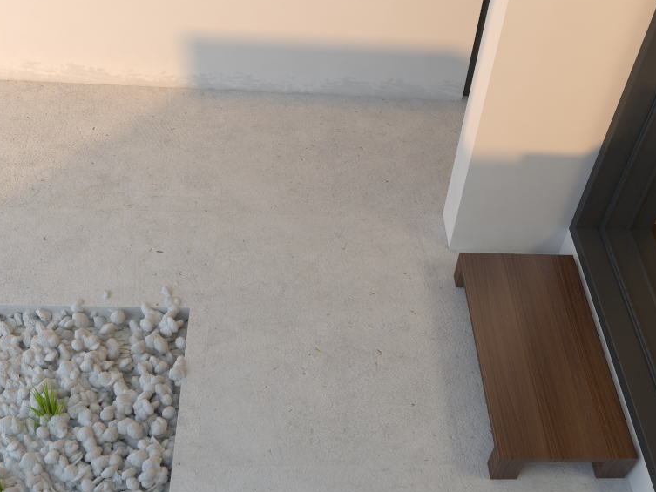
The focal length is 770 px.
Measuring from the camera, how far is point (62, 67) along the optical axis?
291cm

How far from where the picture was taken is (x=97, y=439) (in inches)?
74.1

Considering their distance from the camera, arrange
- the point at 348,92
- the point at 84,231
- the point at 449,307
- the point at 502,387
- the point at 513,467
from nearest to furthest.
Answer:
1. the point at 513,467
2. the point at 502,387
3. the point at 449,307
4. the point at 84,231
5. the point at 348,92

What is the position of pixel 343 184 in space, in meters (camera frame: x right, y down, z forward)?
(0.05, -0.21, 2.63)

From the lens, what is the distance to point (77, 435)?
187cm

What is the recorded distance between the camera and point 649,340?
2.01m

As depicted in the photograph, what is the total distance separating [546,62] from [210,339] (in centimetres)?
114

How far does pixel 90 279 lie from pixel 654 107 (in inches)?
63.8

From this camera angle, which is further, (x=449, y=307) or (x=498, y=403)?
(x=449, y=307)

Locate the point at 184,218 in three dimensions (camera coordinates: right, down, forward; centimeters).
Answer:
(-45, -8, 247)

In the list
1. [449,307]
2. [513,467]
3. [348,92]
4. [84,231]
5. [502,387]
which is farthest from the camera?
[348,92]

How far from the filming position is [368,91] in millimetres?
2996

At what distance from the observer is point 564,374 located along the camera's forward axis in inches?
77.5

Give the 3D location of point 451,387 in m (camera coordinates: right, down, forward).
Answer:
(0.33, 0.38, 2.04)

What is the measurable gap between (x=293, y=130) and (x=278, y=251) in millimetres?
616

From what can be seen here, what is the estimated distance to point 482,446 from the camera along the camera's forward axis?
1914 mm

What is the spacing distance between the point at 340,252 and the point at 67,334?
827 millimetres

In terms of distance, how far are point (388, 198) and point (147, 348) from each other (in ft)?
3.09

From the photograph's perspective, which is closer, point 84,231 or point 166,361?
point 166,361

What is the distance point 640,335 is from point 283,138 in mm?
1404

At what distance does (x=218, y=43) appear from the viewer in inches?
112

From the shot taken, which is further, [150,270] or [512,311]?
[150,270]

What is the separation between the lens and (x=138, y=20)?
9.14 ft
